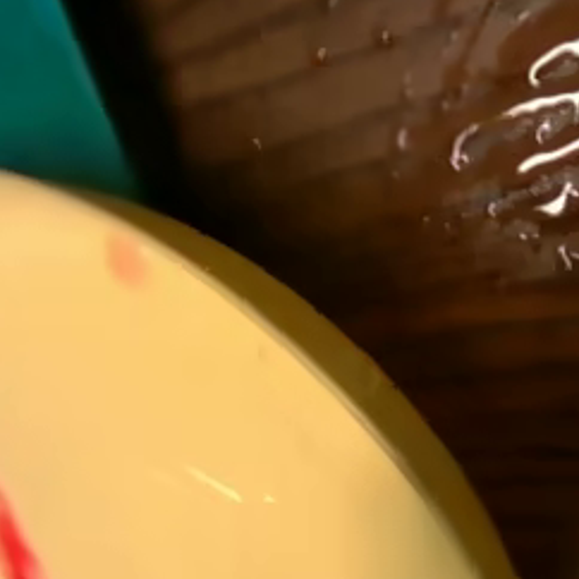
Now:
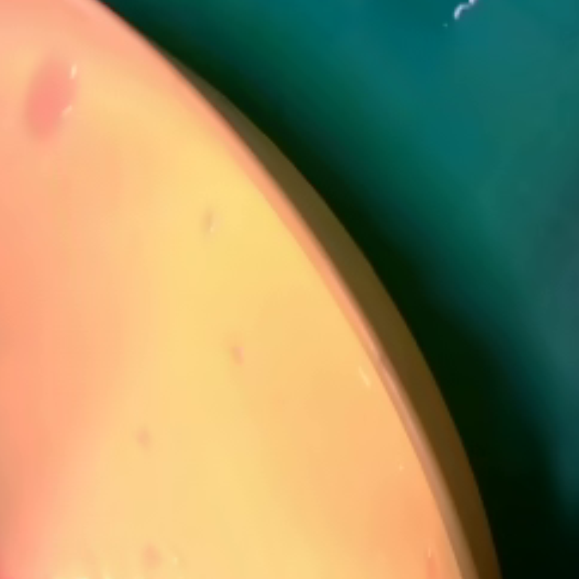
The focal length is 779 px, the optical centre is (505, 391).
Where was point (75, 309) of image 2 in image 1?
out of view
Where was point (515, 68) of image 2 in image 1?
out of view
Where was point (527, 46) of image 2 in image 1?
out of view
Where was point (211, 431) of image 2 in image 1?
out of view
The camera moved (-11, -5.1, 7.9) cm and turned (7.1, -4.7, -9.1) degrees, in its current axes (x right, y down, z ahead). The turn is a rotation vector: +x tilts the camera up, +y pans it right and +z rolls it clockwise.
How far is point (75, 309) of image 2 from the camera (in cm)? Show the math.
Same point in image 1: out of view, so can't triangulate
Depth ≈ 10.9 cm
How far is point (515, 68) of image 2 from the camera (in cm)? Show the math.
Same point in image 1: out of view, so can't triangulate
Depth ≈ 8.2 cm
